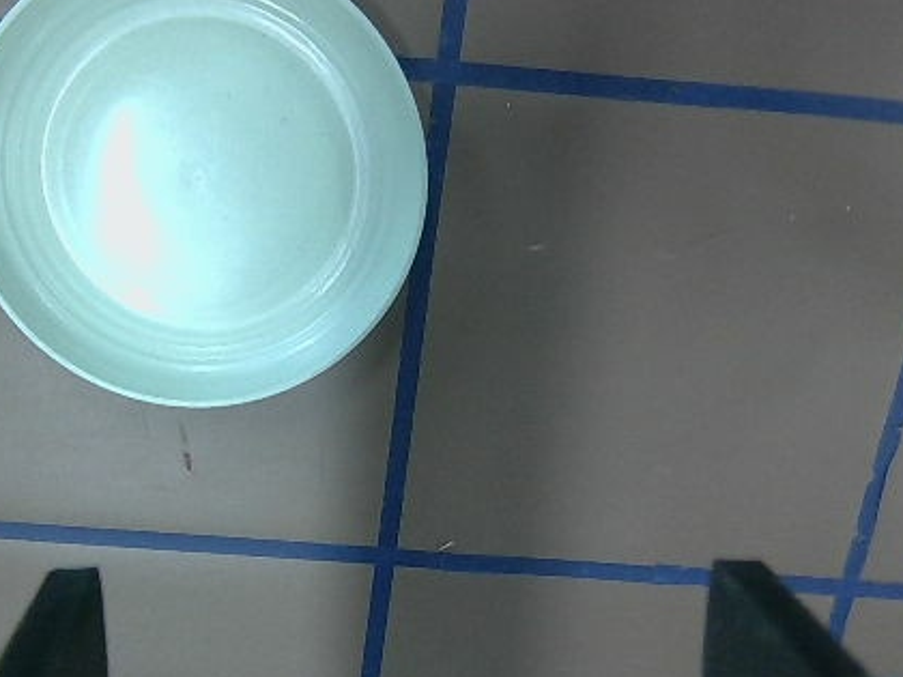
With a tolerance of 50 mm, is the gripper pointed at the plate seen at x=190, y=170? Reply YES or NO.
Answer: NO
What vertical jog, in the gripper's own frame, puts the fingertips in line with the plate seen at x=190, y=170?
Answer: 0.053 m up
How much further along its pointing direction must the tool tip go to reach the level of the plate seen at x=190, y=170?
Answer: about 0.297 m
